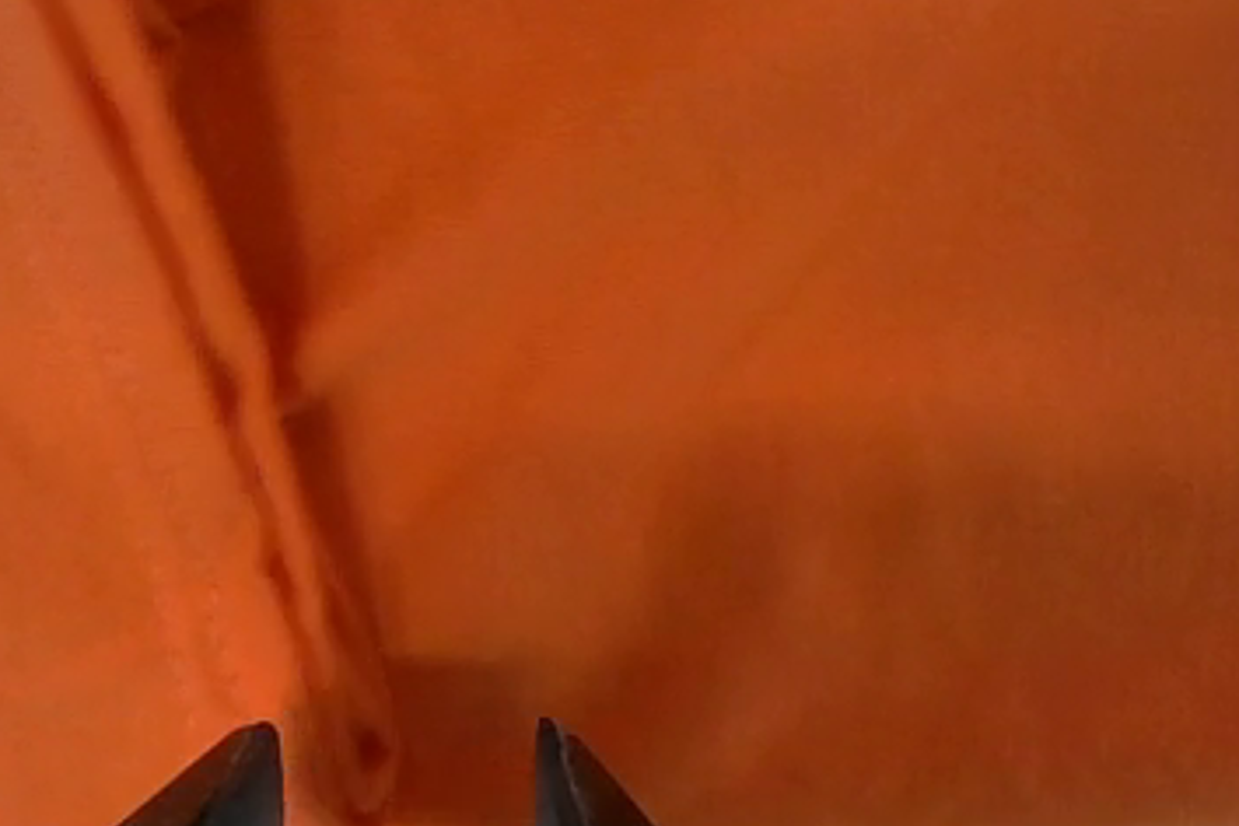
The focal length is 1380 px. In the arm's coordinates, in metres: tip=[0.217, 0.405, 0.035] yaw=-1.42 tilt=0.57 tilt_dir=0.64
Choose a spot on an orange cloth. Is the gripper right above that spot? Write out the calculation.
Orange cloth: pixel (831, 288)
Where the gripper would land: (446, 709)
Gap right in the image ≈ 0.040 m
Gap up in the image ≈ 0.050 m
Image right, in the arm's axes = (cos(yaw), sin(yaw)) = (cos(-1.42), sin(-1.42)) = (0.150, -0.989)
Image up, in the arm's axes = (-sin(yaw), cos(yaw)) = (0.989, 0.150)
Move = gap right × image right + gap up × image up = 0.040 × (0.150, -0.989) + 0.050 × (0.989, 0.150) = (0.055, -0.032) m
Goal = tip + move = (0.217, 0.405) + (0.055, -0.032) = (0.272, 0.373) m
Length of the move = √(0.055² + (-0.032)²) = 0.064 m
Lined up (within 0.02 m)? 0.064 ≥ 0.02, so no
